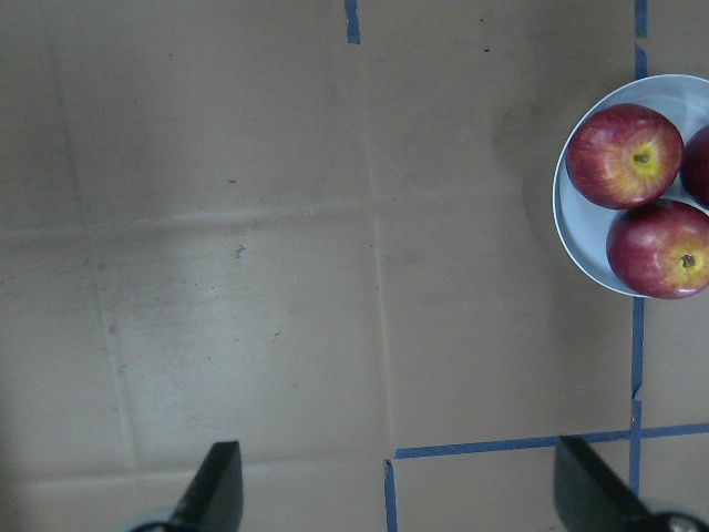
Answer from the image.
Query: Tell me how much farther the gripper must advance to line up with the plate at (x=678, y=96). [cm] No need to be exact. Say it as you would aloud.
Result: twenty-eight centimetres
Query: Compared with the jaws, is the plate at (x=678, y=96) on the left or the right?
Result: right
